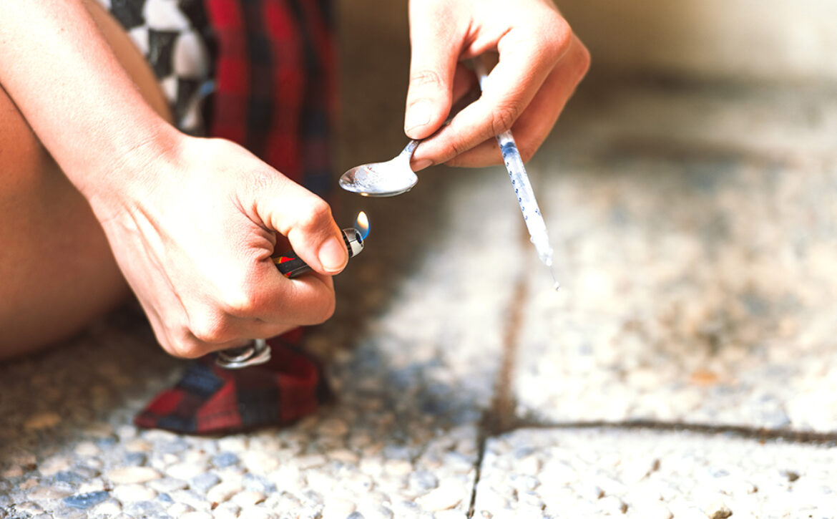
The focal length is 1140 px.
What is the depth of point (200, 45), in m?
0.658
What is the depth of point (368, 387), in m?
0.665
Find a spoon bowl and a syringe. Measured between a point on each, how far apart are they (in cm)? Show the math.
Spoon bowl: at (383, 176), depth ≈ 52.3 cm
Syringe: at (521, 187), depth ≈ 51.6 cm
Difference across the image ≈ 6.3 cm
Depth difference = 52.3 - 51.6 = 0.7 cm
Total distance = √(difference across the image² + depth difference²) = √(6.3² + 0.7²) = 6.3 cm
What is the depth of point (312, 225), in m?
0.489
